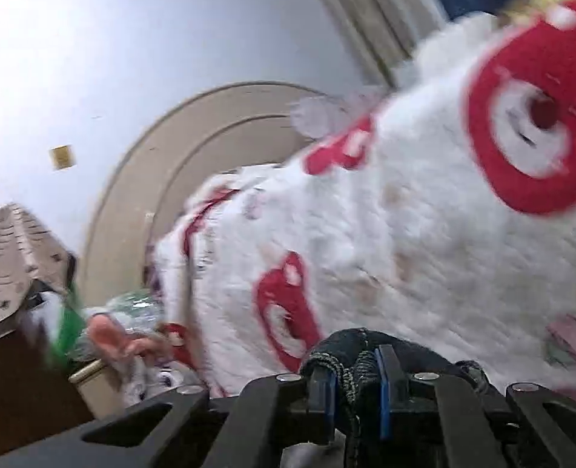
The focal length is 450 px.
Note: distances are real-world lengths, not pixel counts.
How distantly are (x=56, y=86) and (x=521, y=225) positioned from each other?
1669mm

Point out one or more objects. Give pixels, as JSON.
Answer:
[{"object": "thick denim hem", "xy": [352, 350]}]

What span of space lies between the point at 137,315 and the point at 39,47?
119.7 cm

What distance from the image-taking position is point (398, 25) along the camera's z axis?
2.154 meters

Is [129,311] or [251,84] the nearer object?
[129,311]

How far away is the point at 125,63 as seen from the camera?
5.564 feet

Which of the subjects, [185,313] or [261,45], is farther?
[261,45]

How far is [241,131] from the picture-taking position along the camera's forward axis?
1.781 meters

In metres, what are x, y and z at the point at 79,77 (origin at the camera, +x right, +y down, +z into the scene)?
(-0.839, -0.613, 1.576)

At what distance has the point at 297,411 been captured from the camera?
3.55 inches

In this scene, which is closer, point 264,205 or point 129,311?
point 264,205

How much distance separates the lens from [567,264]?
43.4 centimetres

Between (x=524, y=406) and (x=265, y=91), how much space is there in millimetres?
1952

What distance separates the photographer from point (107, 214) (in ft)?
4.759

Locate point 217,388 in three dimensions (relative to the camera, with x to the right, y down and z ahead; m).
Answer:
(-0.179, 0.374, 1.049)

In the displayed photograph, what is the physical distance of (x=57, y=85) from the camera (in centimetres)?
151.6

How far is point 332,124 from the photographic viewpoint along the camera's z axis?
1.859 m
